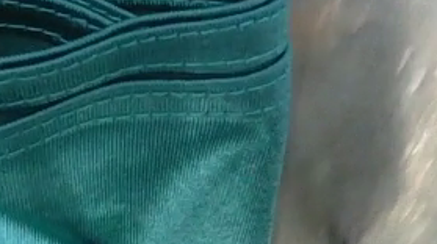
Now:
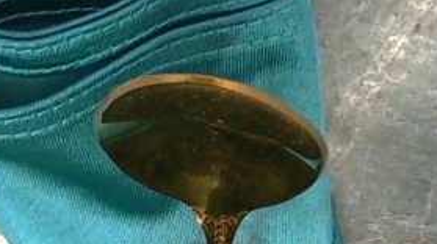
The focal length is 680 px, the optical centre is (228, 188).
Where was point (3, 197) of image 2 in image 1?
moved
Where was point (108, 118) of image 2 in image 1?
moved
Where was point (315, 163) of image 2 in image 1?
moved
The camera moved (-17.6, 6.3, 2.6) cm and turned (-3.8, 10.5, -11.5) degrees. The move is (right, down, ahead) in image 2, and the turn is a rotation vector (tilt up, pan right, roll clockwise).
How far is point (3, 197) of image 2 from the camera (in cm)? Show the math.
In image 1: it moved, so can't triangulate
Estimated depth: about 13.8 cm
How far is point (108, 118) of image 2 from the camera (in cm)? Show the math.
In image 1: it moved, so can't triangulate
Estimated depth: about 11.8 cm
